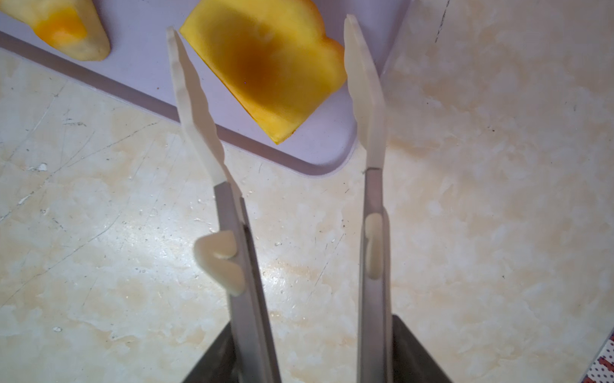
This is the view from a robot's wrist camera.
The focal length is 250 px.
Which is farther from the spot the photo was taken from, the surface at (541, 157) or the toast block at (268, 61)?
A. the surface at (541, 157)
B. the toast block at (268, 61)
A
In three-dimensional space, how far apart are the surface at (545, 333) and the toast block at (268, 61)?
A. 9 inches
B. 16 inches
B
What is the distance between the camera and the surface at (149, 290)?
A. 5 inches
B. 9 inches
B
Estimate depth: the surface at (344, 316).
A. 7 inches
B. 10 inches
B
Is it the surface at (143, 258) or the surface at (545, 333) that's closer to the camera?
A. the surface at (545, 333)
B. the surface at (143, 258)
B
Distance of the surface at (312, 319) from the lens?
A. 5 inches
B. 2 inches
C. 10 inches
D. 1 inch
C
